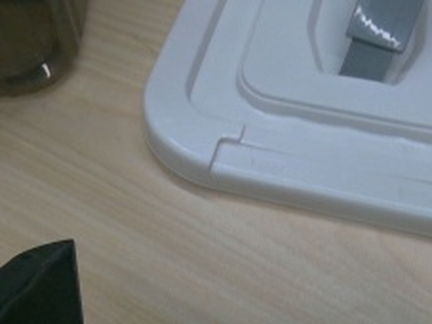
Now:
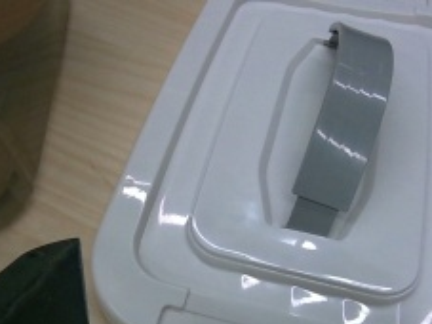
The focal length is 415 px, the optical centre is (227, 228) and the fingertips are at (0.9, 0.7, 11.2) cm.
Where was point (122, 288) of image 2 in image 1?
[177, 124]
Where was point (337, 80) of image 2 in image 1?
out of view
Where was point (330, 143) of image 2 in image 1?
out of view
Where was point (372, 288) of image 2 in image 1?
[431, 125]
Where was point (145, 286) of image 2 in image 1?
[200, 122]
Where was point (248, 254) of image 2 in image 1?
[300, 97]
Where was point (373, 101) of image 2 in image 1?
out of view
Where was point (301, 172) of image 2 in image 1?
[353, 18]
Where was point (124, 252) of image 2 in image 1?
[176, 96]
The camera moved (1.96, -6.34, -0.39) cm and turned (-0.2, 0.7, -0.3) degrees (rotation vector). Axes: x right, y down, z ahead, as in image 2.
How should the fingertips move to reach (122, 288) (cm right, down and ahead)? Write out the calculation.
Match in image 1: (177, 124)
Lens distortion: small
Without the rotation = (177, 124) rotated by (0.2, -0.7, 0.3) degrees = (172, 122)
Parallax in y = 122 - 288 = -166 px
Pixels from centre = 122 - 228 = -106 px
Depth = (focal length * move down - pixels from centre * move ahead) / parallax = (415 * (-6.34) - (-106) * (-0.39)) / (-166) = (-2631.1 - 41.34) / (-166) = -2672.44 / (-166) = 16.1 cm
Right of the camera = (x - centre x) * depth / focal length = (122 - 227) * 16.1 / 415 = -4.1 cm
Down from the camera = (y - centre y) * depth / focal length = (288 - 228) * 16.1 / 415 = 2.3 cm
From the fingertips = (right, down, depth) - fingertips = (-4.1, 2.3, 16.1) - (0.9, 0.7, 11.2) = (-5.0, 1.6, 4.9) cm
Between the fingers? no
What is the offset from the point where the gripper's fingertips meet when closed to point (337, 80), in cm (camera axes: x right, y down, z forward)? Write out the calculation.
Match in image 1: out of view, so can't triangulate
Estimated depth ~ 17.5 cm
Right of the camera = (x - centre x) * depth / focal length = (337 - 227) * 17.5 / 415 = 4.6 cm
Down from the camera = (y - centre y) * depth / focal length = (80 - 228) * 17.5 / 415 = -6.2 cm
From the fingertips = (right, down, depth) - fingertips = (4.6, -6.2, 17.5) - (0.9, 0.7, 11.2) = (3.7, -6.9, 6.3) cm
Between the fingers? no
